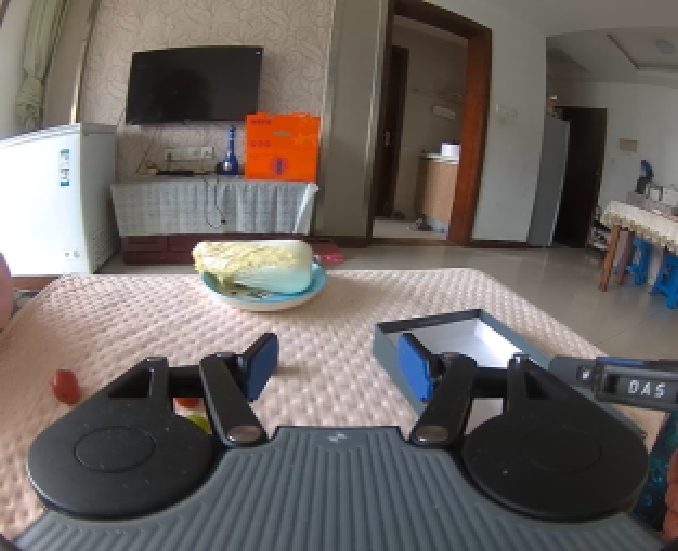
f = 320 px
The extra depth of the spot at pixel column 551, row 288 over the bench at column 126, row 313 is one hundred sixty-one centimetres.
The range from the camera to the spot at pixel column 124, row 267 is one hundred sixty centimetres.
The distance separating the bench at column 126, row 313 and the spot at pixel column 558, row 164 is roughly three hundred seventy-seven centimetres.
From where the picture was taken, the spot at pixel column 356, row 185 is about two hundred twenty-two centimetres away.
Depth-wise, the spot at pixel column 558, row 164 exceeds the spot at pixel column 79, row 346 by two hundred forty-two centimetres.
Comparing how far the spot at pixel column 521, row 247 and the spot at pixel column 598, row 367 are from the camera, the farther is the spot at pixel column 521, row 247.
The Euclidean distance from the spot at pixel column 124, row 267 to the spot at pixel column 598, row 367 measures two hundred six centimetres.
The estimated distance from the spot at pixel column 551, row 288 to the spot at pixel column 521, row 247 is one hundred four centimetres.
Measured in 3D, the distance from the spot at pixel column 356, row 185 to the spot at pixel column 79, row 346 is two hundred ten centimetres.
